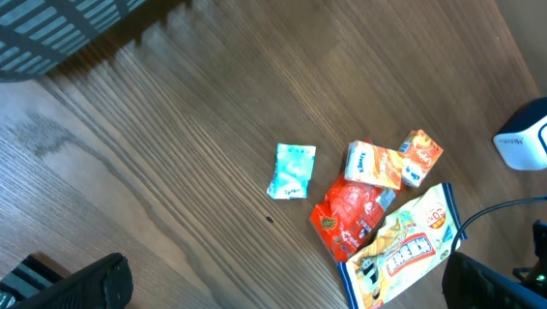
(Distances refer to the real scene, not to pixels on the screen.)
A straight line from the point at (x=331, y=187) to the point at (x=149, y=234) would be 24.9cm long.
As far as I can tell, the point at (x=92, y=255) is 37.5cm from the camera.
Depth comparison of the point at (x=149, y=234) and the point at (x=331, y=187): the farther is the point at (x=331, y=187).
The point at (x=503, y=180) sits 55.2cm from the camera.
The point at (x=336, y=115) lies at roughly 44.4cm from the camera.
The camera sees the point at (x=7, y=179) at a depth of 34.3cm.
